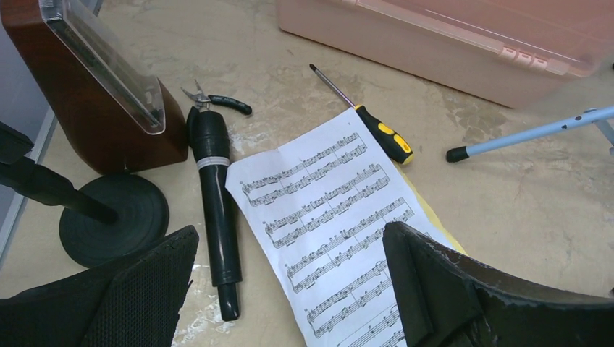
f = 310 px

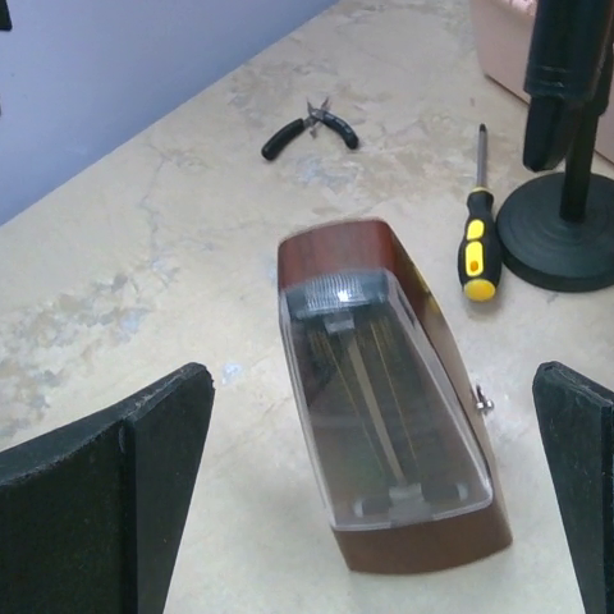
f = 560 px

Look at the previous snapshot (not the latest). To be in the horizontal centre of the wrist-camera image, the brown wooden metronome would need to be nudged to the right.
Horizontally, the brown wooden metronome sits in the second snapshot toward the right.
